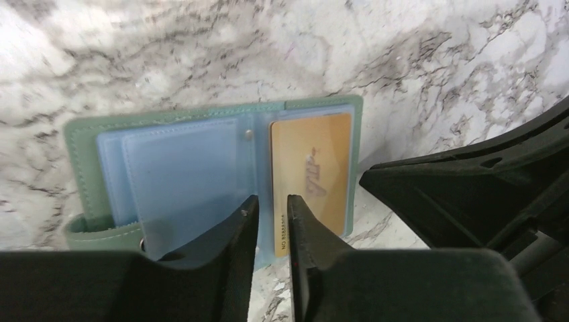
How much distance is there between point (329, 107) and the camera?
0.181m

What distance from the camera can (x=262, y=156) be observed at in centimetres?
16.0

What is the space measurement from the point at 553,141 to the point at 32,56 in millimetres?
208

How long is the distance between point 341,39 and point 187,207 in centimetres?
13.1

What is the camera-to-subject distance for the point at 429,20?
211mm

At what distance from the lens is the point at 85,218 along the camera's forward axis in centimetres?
12.8

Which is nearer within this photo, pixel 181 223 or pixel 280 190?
pixel 181 223

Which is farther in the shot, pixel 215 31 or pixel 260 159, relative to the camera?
pixel 260 159

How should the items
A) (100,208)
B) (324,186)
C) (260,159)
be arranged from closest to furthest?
1. (100,208)
2. (260,159)
3. (324,186)

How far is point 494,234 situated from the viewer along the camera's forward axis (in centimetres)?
15.0

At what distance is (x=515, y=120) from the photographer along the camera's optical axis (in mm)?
329

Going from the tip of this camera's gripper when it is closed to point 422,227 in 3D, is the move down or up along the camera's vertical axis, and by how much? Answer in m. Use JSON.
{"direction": "down", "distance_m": 0.020}

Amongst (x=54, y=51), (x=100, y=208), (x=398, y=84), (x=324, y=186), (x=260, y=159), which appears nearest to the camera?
(x=54, y=51)

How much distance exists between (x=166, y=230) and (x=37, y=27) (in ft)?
0.309

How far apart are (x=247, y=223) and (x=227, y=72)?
0.079 m

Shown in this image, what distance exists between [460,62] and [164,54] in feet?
0.773

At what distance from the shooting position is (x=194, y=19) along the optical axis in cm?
13.0

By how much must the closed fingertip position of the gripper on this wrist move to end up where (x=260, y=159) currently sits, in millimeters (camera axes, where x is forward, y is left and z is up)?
(11, 7, 21)

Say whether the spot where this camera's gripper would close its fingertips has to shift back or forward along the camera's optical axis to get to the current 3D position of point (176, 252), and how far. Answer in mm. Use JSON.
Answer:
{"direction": "back", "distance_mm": 73}

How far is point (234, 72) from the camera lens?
0.147 meters

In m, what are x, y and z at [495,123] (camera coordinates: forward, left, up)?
(0.306, -0.221, 0.044)

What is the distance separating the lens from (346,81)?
18.6 centimetres

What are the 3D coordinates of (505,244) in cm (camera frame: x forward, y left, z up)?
(14.3, -10.8, -4.0)

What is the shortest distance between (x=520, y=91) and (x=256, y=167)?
0.325 metres

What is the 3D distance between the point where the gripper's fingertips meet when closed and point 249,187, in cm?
1.9

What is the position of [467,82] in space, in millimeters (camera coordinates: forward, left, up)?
(258, -161, 73)

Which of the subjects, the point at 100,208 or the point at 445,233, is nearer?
the point at 100,208
